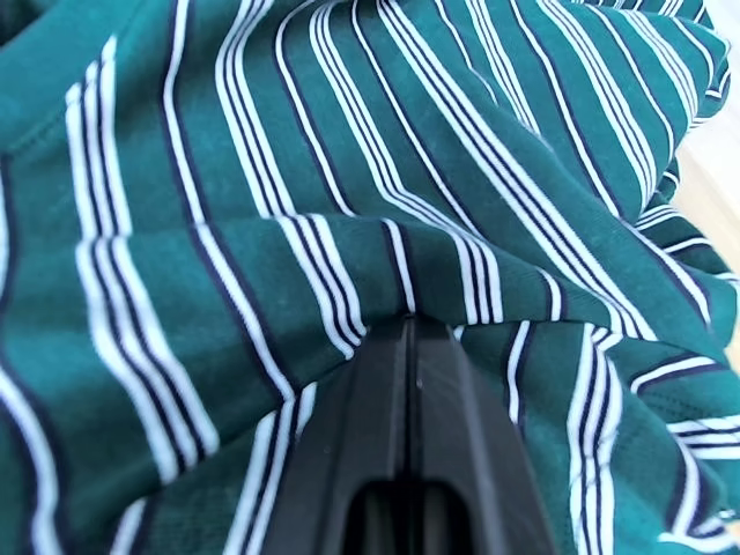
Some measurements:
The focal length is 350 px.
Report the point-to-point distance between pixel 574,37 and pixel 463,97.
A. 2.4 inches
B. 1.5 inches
A

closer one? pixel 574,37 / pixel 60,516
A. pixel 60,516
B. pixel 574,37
A

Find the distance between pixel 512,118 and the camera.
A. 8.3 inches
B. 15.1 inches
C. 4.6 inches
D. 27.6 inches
C

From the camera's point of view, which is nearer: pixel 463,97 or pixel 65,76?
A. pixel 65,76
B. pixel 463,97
A

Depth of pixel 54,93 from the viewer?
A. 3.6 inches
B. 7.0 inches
A

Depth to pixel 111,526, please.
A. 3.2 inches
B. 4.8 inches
A

